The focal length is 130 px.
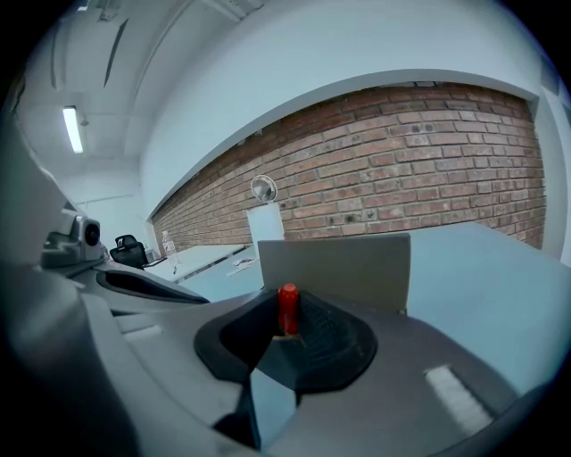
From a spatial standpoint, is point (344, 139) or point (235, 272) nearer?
point (235, 272)

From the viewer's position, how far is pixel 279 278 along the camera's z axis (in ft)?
0.488

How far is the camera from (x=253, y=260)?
1.768 ft

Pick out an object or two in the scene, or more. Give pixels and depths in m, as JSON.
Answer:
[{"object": "red pen", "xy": [288, 307], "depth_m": 0.102}]

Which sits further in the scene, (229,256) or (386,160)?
(229,256)

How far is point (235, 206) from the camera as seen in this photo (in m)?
0.882

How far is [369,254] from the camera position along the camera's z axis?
94 millimetres

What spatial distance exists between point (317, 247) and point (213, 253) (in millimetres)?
921

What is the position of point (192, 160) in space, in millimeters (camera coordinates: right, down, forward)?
(-711, -500, 833)

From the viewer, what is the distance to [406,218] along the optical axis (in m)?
0.453

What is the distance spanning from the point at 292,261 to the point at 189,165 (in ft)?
3.839

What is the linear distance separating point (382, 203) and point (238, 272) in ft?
2.065

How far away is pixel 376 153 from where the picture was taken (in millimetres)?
460

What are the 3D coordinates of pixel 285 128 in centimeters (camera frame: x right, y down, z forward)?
(-0.9, -50.6, 61.0)

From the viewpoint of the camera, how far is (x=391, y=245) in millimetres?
84

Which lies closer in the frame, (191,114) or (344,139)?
(344,139)

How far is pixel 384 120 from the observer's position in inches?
15.85

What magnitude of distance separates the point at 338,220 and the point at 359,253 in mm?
534
